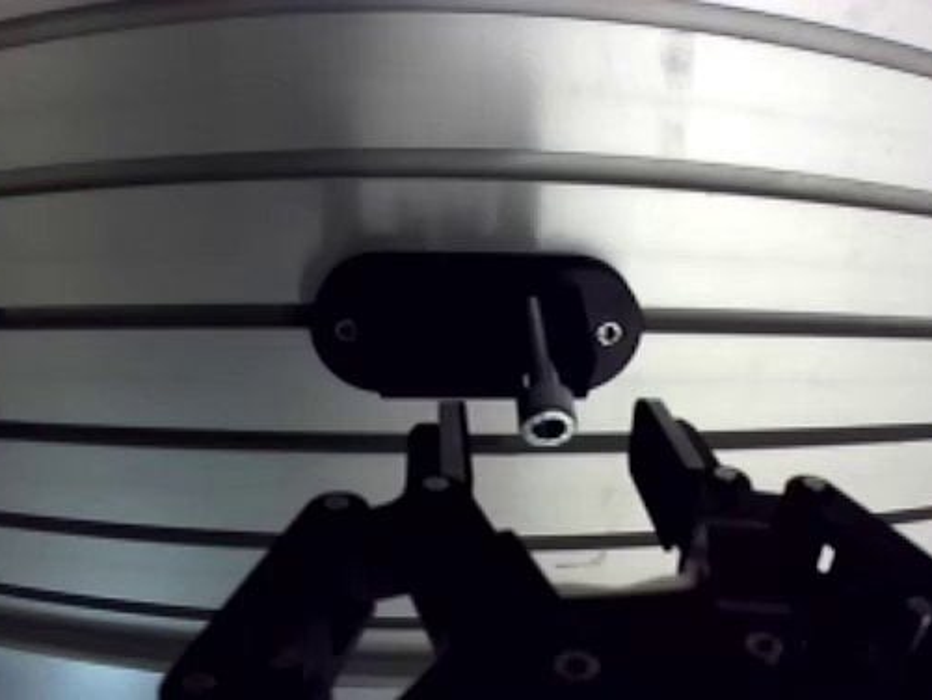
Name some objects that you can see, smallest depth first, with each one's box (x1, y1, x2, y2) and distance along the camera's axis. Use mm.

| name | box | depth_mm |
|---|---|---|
| metal socket head bolt | [521, 408, 577, 447] | 189 |
| black oval plate | [311, 251, 644, 398] | 218 |
| metal socket head bolt | [595, 320, 625, 346] | 222 |

